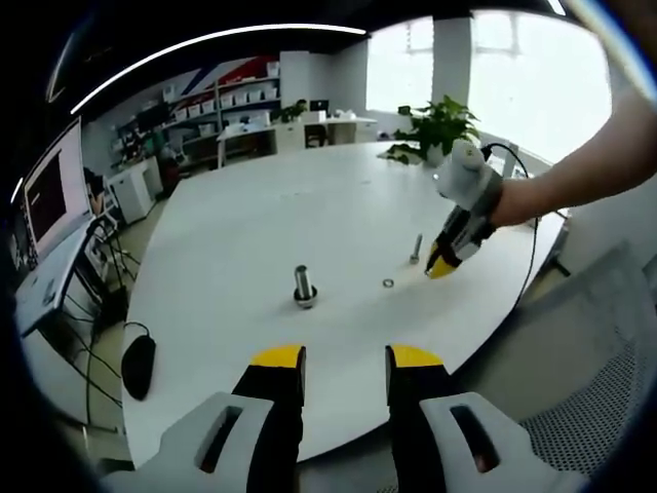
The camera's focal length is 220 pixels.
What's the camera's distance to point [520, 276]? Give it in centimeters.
34.8 cm.
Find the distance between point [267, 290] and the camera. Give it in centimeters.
34.0 cm.
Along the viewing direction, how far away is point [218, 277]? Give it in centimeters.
35.9 cm.
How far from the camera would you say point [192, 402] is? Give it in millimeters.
180 mm.
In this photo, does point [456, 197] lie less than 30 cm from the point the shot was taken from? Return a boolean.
True
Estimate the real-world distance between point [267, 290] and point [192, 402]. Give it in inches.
8.6 in.
